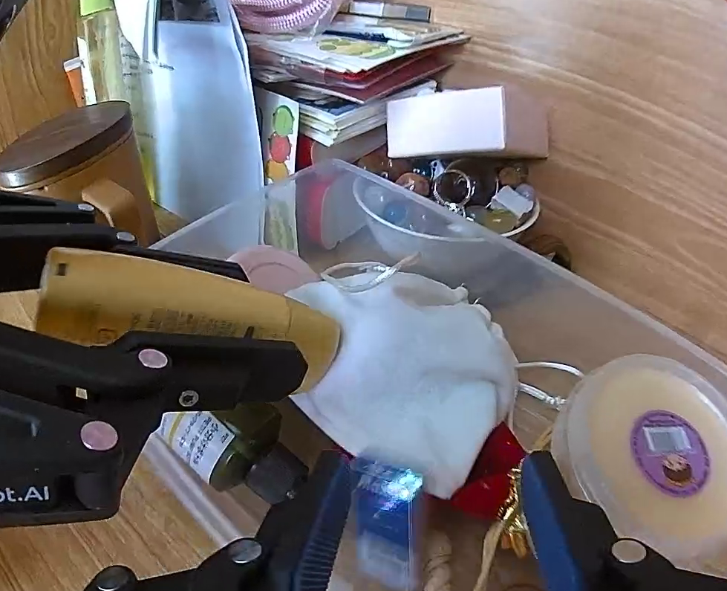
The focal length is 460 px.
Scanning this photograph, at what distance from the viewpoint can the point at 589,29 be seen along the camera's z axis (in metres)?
0.21

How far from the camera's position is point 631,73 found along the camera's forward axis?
20.6 centimetres

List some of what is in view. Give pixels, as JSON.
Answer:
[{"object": "blue staple box", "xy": [392, 527]}]

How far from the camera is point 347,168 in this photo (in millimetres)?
241

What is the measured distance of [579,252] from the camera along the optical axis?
0.28 meters

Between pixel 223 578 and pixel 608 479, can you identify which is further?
pixel 608 479

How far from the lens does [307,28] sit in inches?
8.87

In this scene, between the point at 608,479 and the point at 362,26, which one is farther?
the point at 362,26

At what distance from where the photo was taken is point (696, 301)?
24.0 centimetres

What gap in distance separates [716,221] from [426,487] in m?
0.23

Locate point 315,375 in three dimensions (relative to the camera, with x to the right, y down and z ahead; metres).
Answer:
(-0.016, 0.026, 0.148)

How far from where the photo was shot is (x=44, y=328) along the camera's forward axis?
10.1 cm

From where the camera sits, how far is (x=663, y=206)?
0.23 meters

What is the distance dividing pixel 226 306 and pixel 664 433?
13.2cm

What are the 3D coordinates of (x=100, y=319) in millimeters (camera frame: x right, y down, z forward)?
(-71, 4, 108)

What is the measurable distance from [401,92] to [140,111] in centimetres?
20.9

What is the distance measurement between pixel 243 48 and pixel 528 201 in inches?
6.93
